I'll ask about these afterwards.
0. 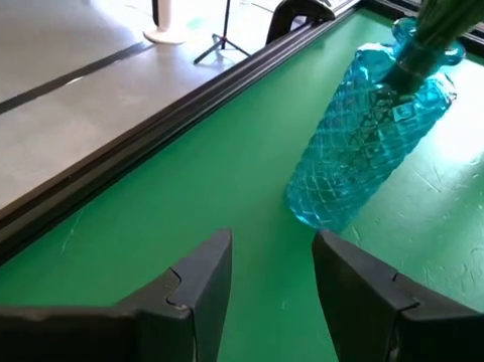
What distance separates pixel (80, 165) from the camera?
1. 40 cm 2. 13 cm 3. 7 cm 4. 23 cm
4.

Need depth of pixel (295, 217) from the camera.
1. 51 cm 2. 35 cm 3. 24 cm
3.

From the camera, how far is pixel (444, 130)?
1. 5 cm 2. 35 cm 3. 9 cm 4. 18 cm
2.

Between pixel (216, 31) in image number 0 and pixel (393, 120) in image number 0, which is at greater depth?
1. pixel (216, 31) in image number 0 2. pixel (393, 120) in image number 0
1.

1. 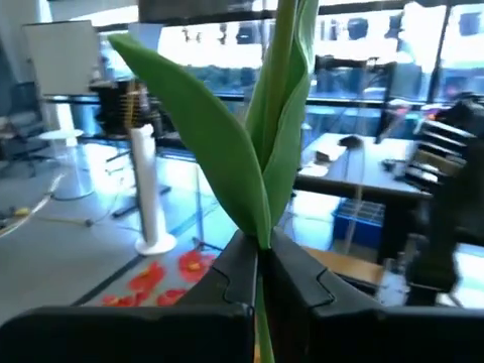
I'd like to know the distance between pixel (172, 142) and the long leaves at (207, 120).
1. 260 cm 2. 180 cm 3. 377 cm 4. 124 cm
1.

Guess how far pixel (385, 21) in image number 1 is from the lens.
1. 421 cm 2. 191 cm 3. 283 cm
3.

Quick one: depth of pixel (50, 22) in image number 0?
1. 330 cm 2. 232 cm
2.

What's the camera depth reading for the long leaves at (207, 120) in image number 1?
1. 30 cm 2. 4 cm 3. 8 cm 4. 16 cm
3.

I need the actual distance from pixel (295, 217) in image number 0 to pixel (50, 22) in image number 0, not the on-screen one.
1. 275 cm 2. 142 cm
1.

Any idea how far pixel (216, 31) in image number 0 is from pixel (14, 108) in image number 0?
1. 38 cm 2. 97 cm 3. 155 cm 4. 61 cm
3.

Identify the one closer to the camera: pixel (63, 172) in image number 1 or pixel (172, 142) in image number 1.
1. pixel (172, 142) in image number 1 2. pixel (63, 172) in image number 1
1.

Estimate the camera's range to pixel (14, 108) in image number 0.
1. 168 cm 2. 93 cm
1.

